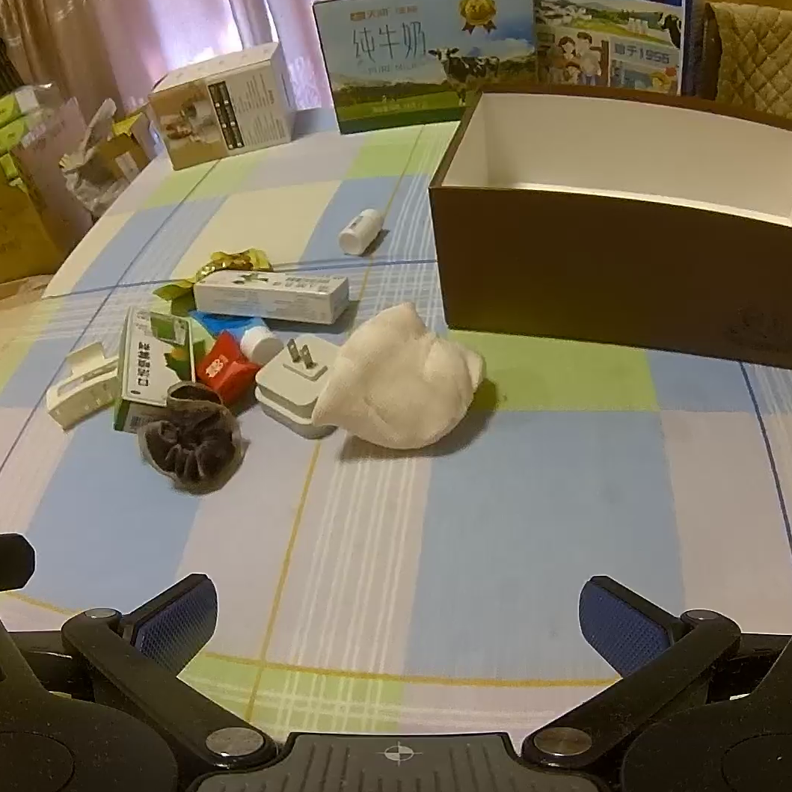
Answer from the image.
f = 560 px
- Given that the brown box at (592, 214) won't move, must the white cloth at (401, 386) go left or right to reach it?
= right
- Estimate the width of the white cloth at (401, 386): is it above 4 cm?
= yes
- In the image, to move the white cloth at (401, 386) to the brown box at (592, 214), is the direction down or up?
= up
